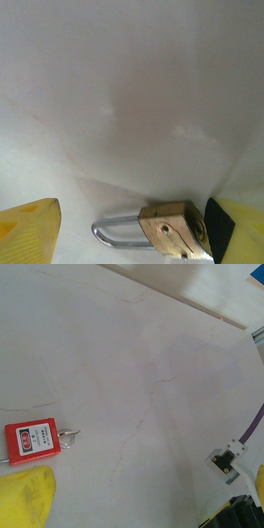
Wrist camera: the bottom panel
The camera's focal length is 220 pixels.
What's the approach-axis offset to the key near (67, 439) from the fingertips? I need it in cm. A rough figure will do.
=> approximately 14 cm
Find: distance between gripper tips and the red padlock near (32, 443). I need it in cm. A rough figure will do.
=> approximately 17 cm
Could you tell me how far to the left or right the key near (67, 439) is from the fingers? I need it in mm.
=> left: 100 mm
